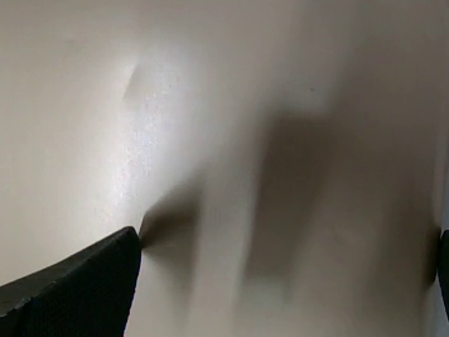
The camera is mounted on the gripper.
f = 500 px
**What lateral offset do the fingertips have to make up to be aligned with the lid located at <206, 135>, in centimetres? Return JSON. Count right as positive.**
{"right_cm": -2.2}

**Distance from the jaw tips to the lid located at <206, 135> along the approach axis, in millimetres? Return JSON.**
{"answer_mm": 17}

